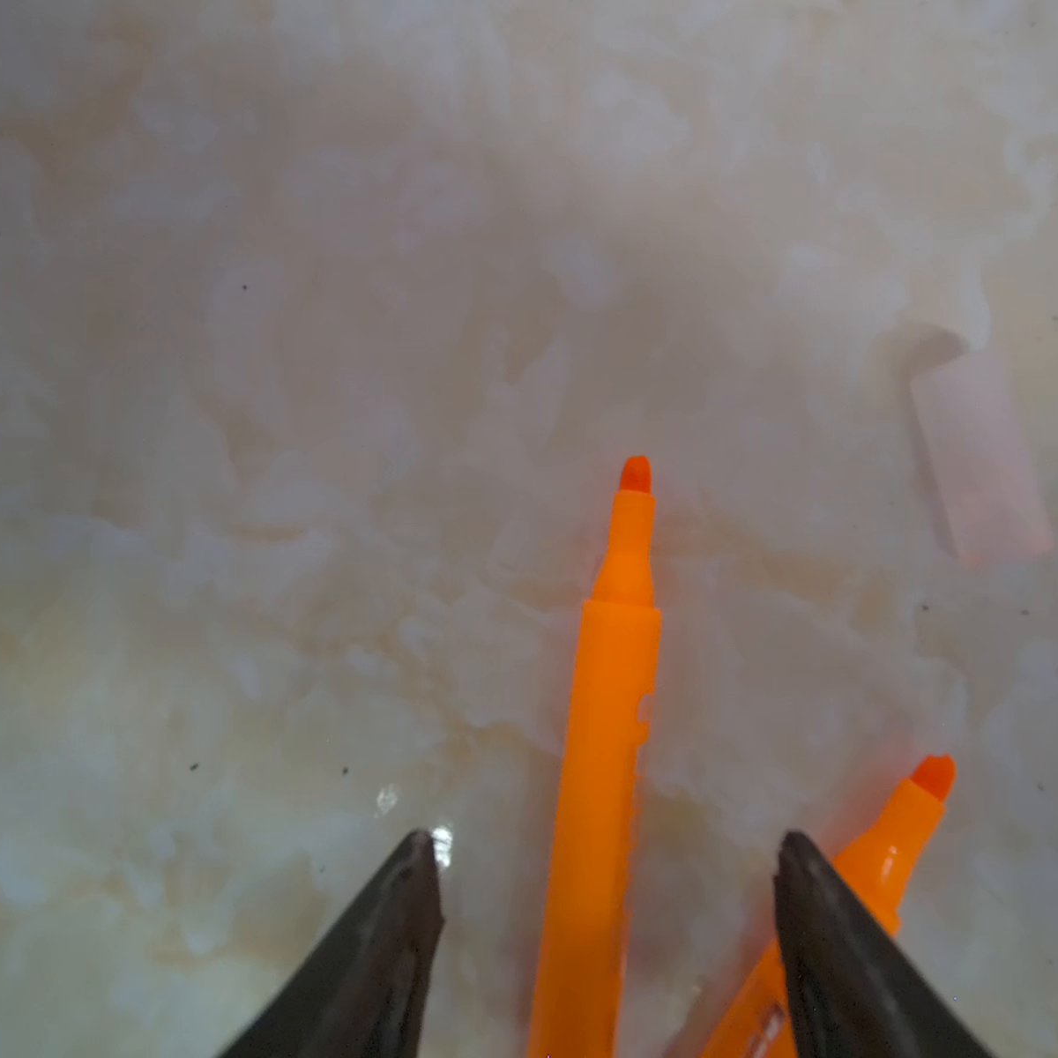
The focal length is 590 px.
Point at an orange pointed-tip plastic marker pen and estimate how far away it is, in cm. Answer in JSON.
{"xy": [584, 931], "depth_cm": 9.9}
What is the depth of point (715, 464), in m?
0.119
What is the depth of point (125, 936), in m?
0.113
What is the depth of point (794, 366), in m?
0.120
